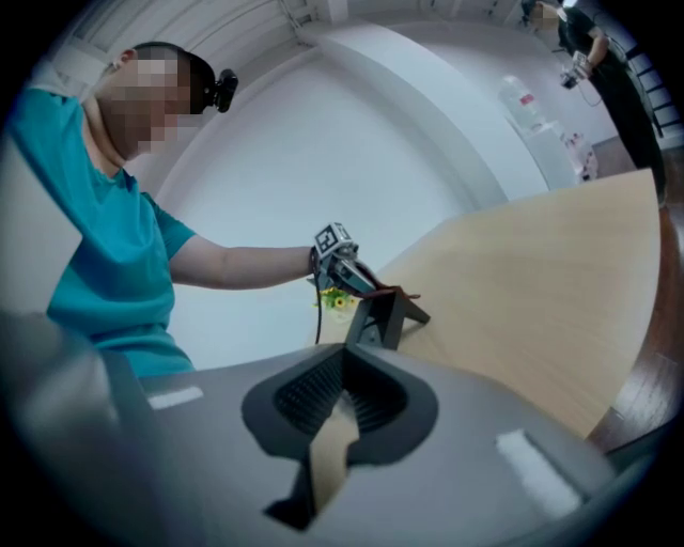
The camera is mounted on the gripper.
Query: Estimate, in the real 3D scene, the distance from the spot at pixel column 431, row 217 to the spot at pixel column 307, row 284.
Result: Approx. 90.4 cm.
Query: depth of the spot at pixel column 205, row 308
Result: Approx. 113.5 cm.
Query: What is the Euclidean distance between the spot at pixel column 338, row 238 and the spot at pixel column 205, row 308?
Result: Approx. 147.7 cm.
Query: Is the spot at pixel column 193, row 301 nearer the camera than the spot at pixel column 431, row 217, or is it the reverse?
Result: The spot at pixel column 431, row 217.
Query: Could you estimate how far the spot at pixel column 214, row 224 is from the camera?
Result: Approx. 102.3 cm.
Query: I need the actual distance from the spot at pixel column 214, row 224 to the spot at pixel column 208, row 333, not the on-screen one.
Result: Approx. 97.6 cm.
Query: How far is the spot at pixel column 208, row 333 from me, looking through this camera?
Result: Approx. 117.4 cm.
